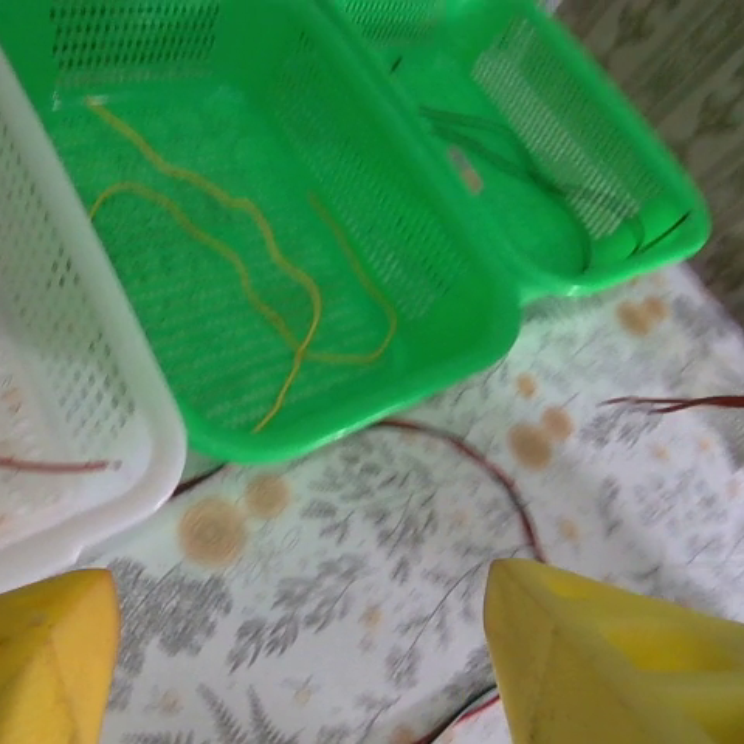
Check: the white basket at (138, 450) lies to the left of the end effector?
yes
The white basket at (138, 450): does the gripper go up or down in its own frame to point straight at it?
down
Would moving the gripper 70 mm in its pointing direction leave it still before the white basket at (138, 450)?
yes
